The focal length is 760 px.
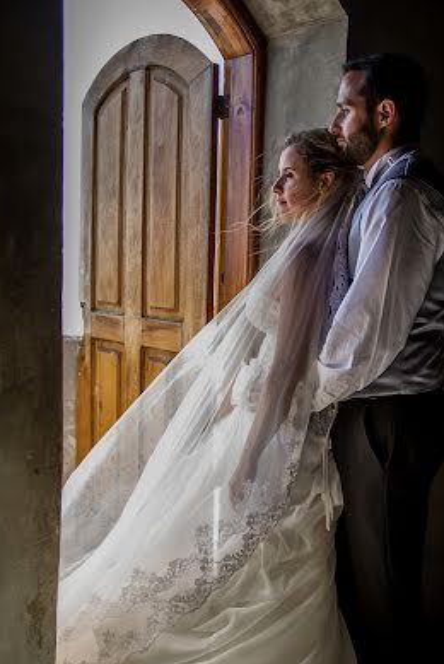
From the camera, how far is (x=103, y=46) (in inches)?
162

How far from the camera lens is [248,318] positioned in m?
2.12

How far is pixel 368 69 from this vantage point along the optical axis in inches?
81.5

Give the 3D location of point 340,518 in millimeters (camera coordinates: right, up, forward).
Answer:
(338, -529, 2132)

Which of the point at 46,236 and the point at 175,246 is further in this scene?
the point at 175,246

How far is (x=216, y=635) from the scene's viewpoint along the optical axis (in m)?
1.88

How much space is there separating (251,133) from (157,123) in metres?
0.57

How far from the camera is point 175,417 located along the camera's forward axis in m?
2.13

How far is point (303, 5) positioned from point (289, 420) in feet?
5.08

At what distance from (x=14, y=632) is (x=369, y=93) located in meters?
1.61

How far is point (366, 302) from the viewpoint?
1.84 m

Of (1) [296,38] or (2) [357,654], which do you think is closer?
(2) [357,654]

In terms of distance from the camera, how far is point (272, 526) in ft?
6.34

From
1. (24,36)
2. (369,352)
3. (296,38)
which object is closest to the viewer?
(24,36)

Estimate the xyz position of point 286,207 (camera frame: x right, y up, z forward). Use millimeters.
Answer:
(193, 375, 2279)

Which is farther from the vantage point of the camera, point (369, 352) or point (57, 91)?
point (369, 352)

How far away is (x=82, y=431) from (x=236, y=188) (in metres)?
1.56

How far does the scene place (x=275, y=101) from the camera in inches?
113

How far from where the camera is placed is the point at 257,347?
6.98ft

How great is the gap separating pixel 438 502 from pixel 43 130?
2005 millimetres

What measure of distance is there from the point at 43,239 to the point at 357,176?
3.46 ft

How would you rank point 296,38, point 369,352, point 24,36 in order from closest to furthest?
1. point 24,36
2. point 369,352
3. point 296,38

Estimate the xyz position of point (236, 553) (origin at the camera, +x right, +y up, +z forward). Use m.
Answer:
(0.04, -0.56, 1.91)
